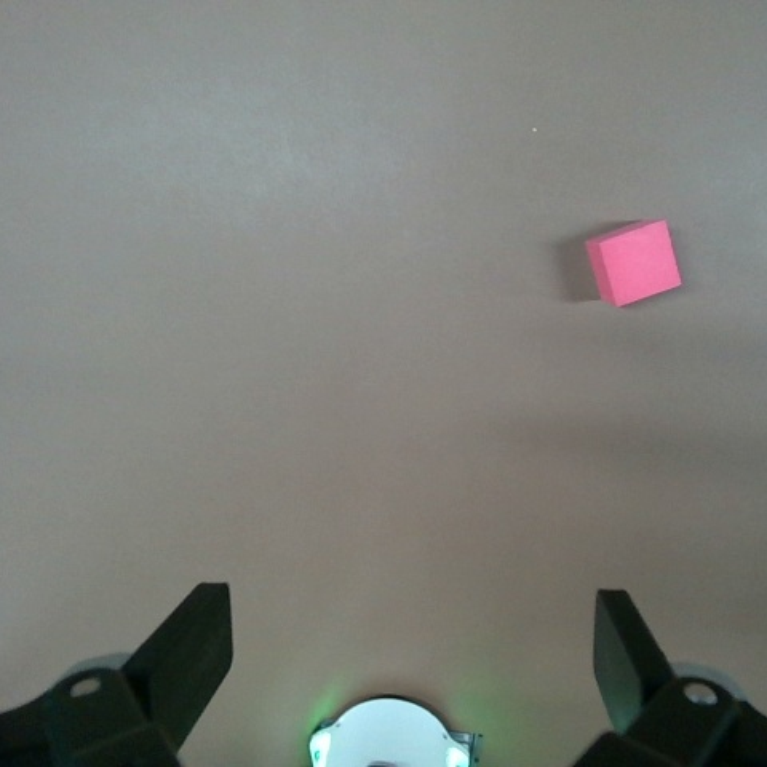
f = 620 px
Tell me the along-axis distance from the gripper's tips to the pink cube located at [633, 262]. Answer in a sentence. In the pointing direction, the distance still to close between the jaws and the pink cube located at [633, 262] is 0.386m.
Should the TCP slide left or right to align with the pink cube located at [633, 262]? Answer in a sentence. Relative to the gripper, the pink cube located at [633, 262] is on the right.
